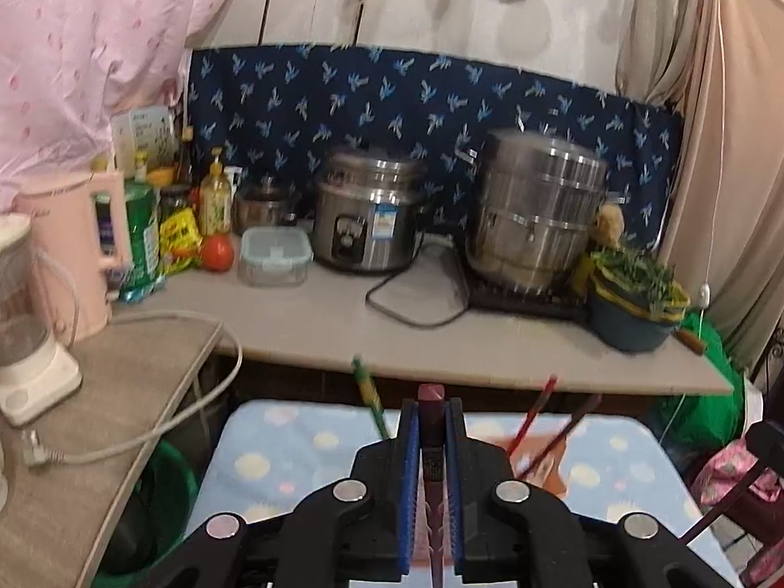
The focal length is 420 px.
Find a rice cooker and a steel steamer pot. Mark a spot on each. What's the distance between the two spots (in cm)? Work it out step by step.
Rice cooker: at (367, 222), depth ~ 84.1 cm
Steel steamer pot: at (536, 209), depth ~ 77.3 cm
Difference across the image ~ 33.5 cm
Depth difference = 84.1 - 77.3 = 6.8 cm
Total distance = sqrt(difference across the image**2 + depth difference**2) = sqrt(33.5**2 + 6.8**2) = 34.2 cm
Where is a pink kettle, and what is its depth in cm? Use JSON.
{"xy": [87, 256], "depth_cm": 46.3}
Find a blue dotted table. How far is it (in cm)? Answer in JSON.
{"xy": [289, 458], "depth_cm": 48.8}
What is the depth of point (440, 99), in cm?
99.4
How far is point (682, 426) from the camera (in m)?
0.915
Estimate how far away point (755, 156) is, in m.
0.898
